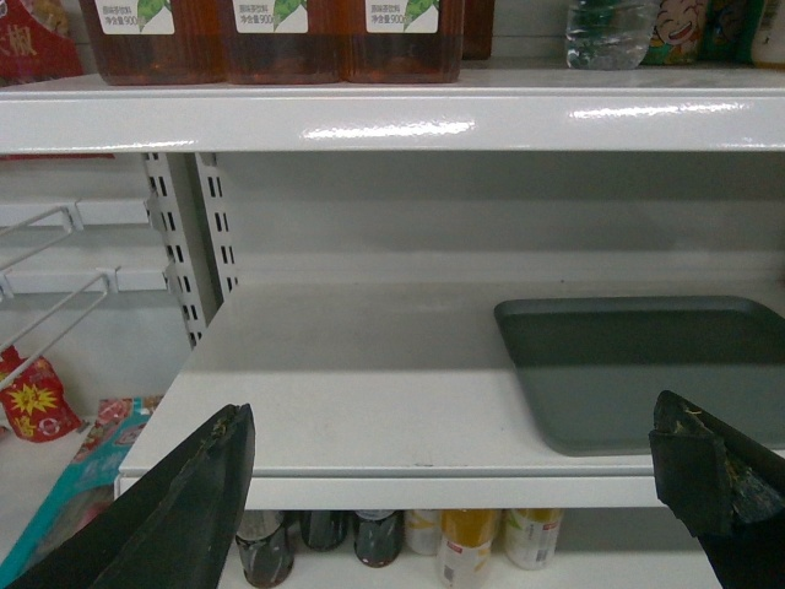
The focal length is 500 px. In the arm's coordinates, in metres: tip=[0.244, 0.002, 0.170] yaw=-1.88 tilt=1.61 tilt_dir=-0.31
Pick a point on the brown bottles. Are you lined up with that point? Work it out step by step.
Brown bottles: pixel (271, 37)
Spot straight below the gripper: below the image
Offset right in the image ≈ -0.080 m
Offset up in the image ≈ 0.235 m
Image right, in the arm's axes = (cos(yaw), sin(yaw)) = (cos(-1.88), sin(-1.88)) = (-0.304, -0.953)
Image up, in the arm's axes = (-sin(yaw), cos(yaw)) = (0.953, -0.304)
Move = offset right × image right + offset up × image up = -0.080 × (-0.304, -0.953) + 0.235 × (0.953, -0.304) = (0.248, 0.005) m
Target = tip + move = (0.244, 0.002) + (0.248, 0.005) = (0.492, 0.007) m
Length of the move = √(0.248² + 0.005²) = 0.248 m
Lined up (within 0.02 m)? 0.248 ≥ 0.02, so no
